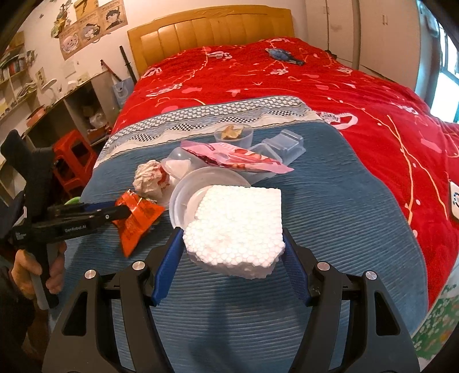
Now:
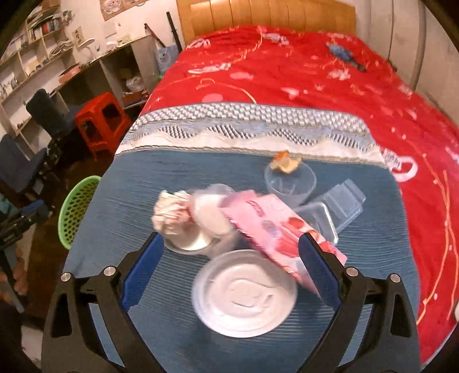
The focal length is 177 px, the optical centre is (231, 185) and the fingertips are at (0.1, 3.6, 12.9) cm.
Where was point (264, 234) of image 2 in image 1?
[217, 156]
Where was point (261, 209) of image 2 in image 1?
[213, 147]
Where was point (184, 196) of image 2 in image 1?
[156, 161]
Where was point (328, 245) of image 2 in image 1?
[270, 160]
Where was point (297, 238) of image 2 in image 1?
[244, 158]
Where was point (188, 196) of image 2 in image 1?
[159, 162]
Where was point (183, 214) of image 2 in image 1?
[157, 172]
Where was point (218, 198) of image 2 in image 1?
[181, 152]
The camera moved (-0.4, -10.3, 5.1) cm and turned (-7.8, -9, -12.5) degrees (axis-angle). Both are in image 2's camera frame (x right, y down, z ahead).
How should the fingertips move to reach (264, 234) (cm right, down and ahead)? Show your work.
Same point in image 1: (217, 156)
Lens distortion: small
Corrected for the turn = (217, 156) rotated by (7.8, 9, 12.5) degrees = (254, 131)
Shift in y = 131 - 234 = -103 px
Pixels from centre = 131 - 185 = -54 px
Depth = (focal length · move down - pixels from centre · move ahead) / shift = (177 · (-10.3) - (-54) · 5.1) / (-103) = (-1823.1 - (-275.4)) / (-103) = -1547.7 / (-103) = 15.0 cm
Right of the camera ≈ 3.0 cm
Down from the camera ≈ 4.3 cm
Offset = (right, down, depth) - fingertips = (3.0, 4.3, 15.0) - (0.1, 3.6, 12.9) = (2.9, 0.7, 2.1) cm
Would closing now pinch that exact spot? no
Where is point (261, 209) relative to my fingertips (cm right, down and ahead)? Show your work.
Same point in image 1: (213, 147)
Lens distortion: small
Corrected for the turn = (213, 147) rotated by (7.8, 9, 12.5) degrees = (252, 121)
Shift in y = 121 - 209 = -88 px
Pixels from centre = 121 - 185 = -64 px
Depth = (focal length · move down - pixels from centre · move ahead) / shift = (177 · (-10.3) - (-64) · 5.1) / (-88) = (-1823.1 - (-326.4)) / (-88) = -1496.7 / (-88) = 17.0 cm
Right of the camera = (x - centre x) · depth / focal length = (261 - 231) · 17.0 / 177 = 2.9 cm
Down from the camera = (y - centre y) · depth / focal length = (209 - 185) · 17.0 / 177 = 2.3 cm
Offset = (right, down, depth) - fingertips = (2.9, 2.3, 17.0) - (0.1, 3.6, 12.9) = (2.8, -1.3, 4.1) cm
Would closing now pinch that exact spot? no
